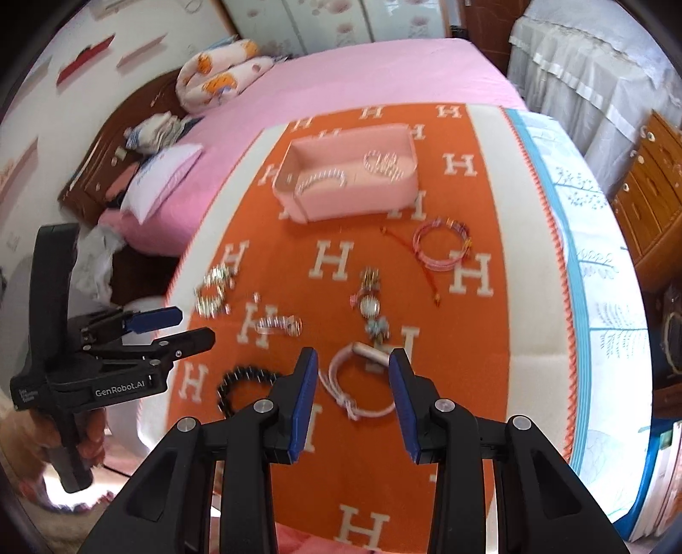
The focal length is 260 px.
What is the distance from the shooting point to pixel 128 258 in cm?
97.9

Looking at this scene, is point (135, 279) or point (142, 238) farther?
point (135, 279)

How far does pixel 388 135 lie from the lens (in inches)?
12.70

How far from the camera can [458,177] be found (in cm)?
30.1

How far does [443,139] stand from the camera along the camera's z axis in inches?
13.47

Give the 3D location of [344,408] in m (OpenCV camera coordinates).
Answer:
(-0.007, 0.103, 0.218)

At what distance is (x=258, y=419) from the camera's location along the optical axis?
2.81 inches

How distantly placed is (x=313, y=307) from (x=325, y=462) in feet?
0.505

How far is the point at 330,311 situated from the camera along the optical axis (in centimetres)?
26.3

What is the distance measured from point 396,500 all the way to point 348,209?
309 millimetres

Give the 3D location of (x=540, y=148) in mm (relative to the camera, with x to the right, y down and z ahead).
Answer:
(307, -237, 296)

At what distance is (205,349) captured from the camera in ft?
0.583

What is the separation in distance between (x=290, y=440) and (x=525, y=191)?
1.184 feet

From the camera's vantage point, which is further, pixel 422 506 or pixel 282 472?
pixel 282 472

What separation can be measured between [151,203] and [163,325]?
84.9cm

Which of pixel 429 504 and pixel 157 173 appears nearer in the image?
pixel 429 504

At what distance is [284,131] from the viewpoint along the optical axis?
476mm

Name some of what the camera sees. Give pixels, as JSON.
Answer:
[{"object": "pink bracelet", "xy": [362, 383]}]
